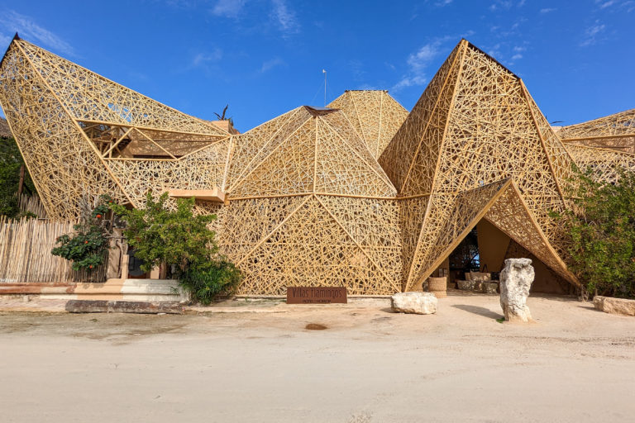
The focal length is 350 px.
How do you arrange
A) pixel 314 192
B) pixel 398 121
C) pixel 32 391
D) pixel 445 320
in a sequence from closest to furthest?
pixel 32 391 < pixel 445 320 < pixel 314 192 < pixel 398 121

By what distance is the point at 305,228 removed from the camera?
13.5 m

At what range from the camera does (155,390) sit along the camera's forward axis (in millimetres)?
4043

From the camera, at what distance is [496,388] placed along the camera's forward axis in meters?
4.16

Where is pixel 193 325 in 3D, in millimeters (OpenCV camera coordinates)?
(-3241, 2961, 9047)

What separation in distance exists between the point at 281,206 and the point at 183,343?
26.3ft

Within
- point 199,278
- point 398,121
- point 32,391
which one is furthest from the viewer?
point 398,121

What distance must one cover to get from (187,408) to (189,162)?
13897 mm

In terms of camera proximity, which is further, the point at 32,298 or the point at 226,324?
the point at 32,298

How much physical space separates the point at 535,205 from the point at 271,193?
10149mm

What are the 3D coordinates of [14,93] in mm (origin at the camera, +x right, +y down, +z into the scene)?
(-12915, -5022, 14805)

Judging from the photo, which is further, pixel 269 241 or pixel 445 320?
pixel 269 241

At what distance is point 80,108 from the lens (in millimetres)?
14594

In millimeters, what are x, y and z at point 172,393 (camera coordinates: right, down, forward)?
(-1653, 2077, 3957)

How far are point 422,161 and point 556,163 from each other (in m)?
4.92

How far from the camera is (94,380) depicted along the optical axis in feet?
14.3

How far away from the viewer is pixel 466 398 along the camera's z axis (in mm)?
3844

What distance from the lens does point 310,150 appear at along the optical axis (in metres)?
15.3

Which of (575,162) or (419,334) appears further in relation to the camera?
(575,162)

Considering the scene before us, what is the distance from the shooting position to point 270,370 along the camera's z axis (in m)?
4.92

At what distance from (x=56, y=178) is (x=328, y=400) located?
52.4ft

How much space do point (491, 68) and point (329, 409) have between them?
14.3 metres

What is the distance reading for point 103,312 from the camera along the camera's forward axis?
34.7 feet
